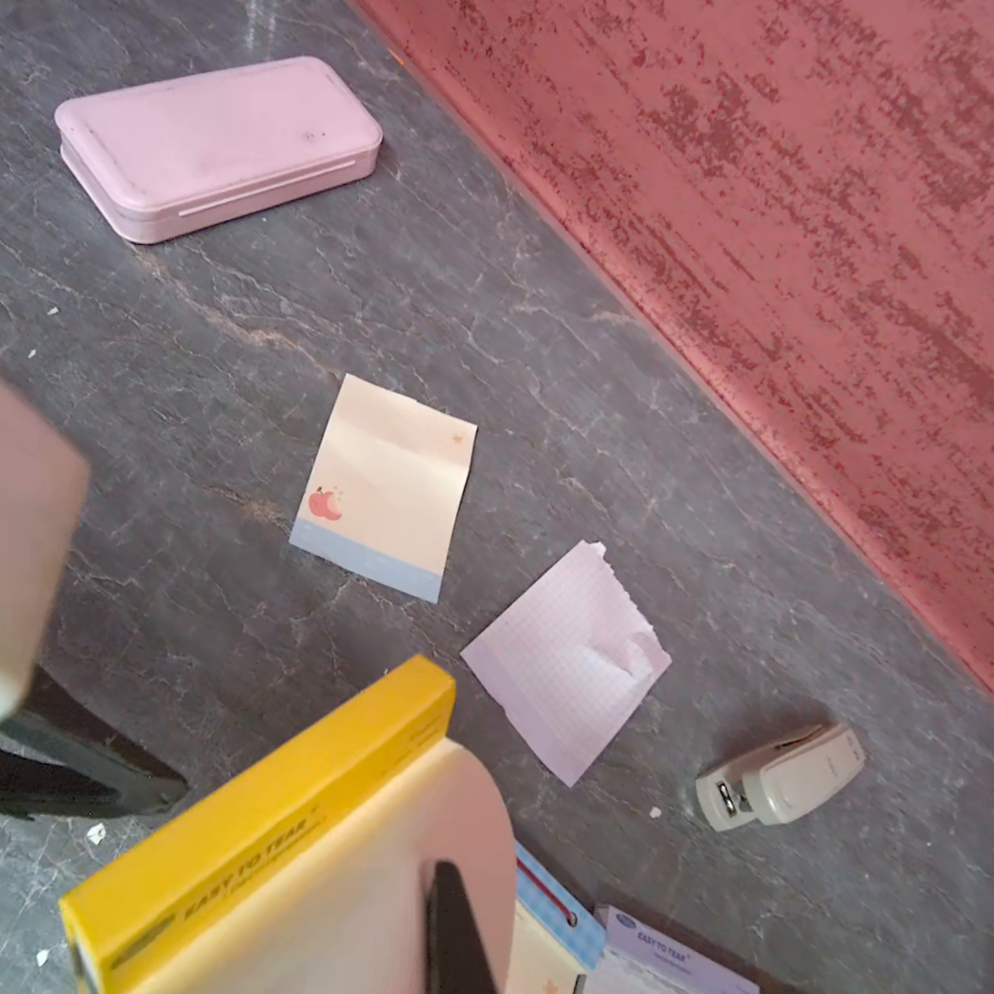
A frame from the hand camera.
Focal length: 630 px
**Question:** Depth estimate for the lilac grid page near (567, 660), please.
[1] 14 in
[2] 20 in
**Answer:** [1] 14 in

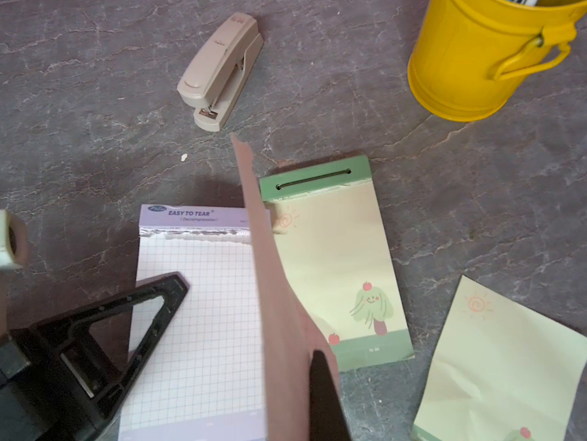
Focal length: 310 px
**Question:** Depth estimate for the beige stapler, please.
[1] 6 in
[2] 10 in
**Answer:** [2] 10 in

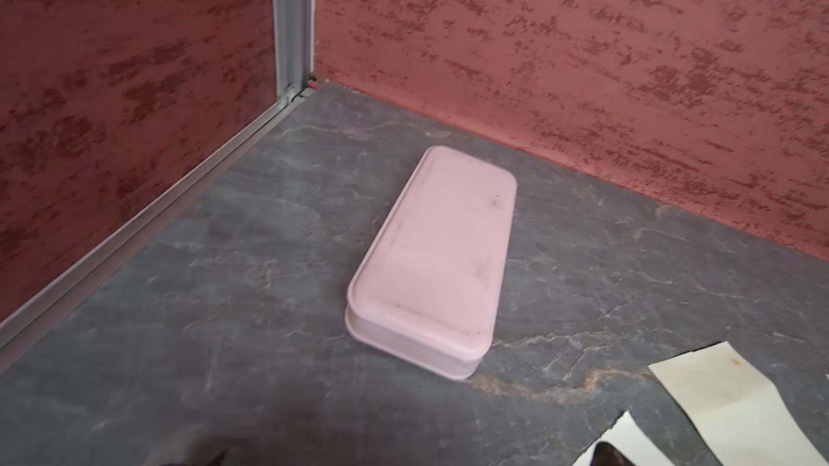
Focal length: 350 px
**Question:** Depth estimate for the pink case, please.
[1] 3 in
[2] 9 in
[3] 6 in
[4] 4 in
**Answer:** [2] 9 in

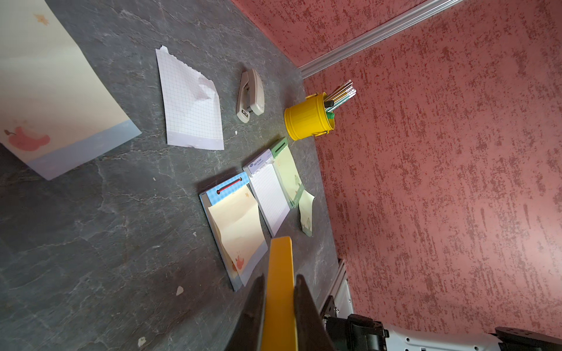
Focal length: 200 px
**Question:** Depth estimate for the small beige stapler, please.
[1] 14 in
[2] 7 in
[3] 58 in
[4] 29 in
**Answer:** [1] 14 in

